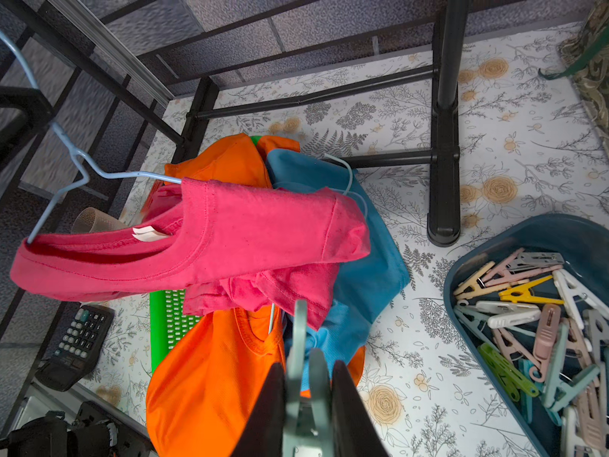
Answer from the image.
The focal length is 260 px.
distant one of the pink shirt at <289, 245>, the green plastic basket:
green plastic basket
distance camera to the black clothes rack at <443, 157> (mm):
356
